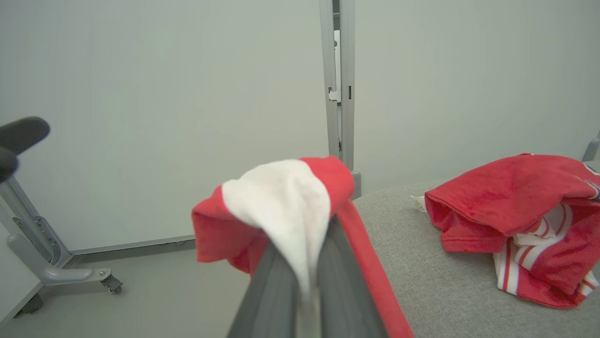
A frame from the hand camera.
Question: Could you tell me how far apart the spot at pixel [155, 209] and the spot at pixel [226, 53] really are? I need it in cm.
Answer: 52.5

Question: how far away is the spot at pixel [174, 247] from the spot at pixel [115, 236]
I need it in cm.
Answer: 19.2

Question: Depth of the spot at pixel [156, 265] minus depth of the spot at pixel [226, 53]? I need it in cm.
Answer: 21.2

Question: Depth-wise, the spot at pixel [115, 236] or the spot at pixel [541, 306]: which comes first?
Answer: spot at pixel [541, 306]

